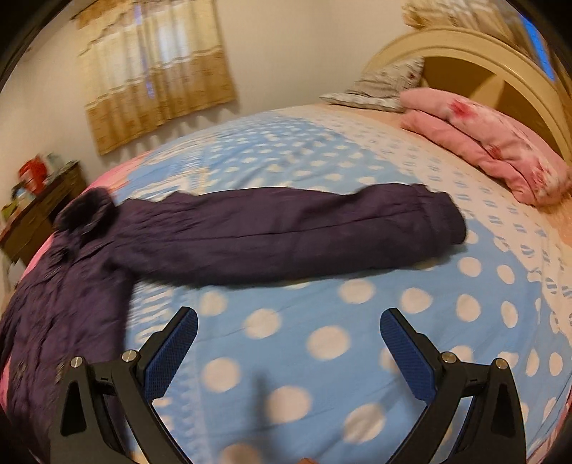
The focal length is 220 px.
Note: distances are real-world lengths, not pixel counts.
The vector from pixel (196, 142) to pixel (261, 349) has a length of 877 mm.
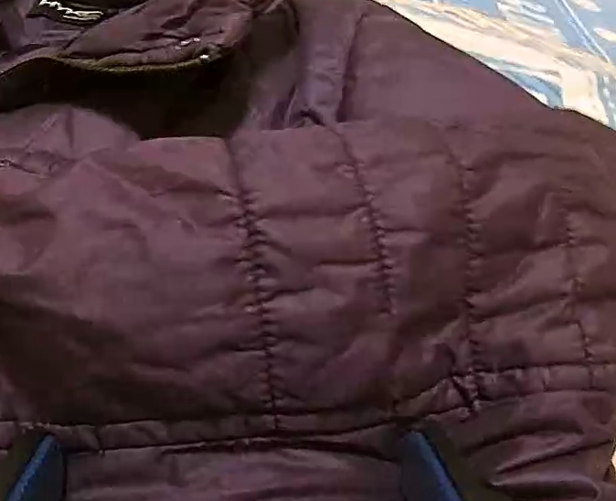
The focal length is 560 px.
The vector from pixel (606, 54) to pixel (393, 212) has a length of 340 mm.
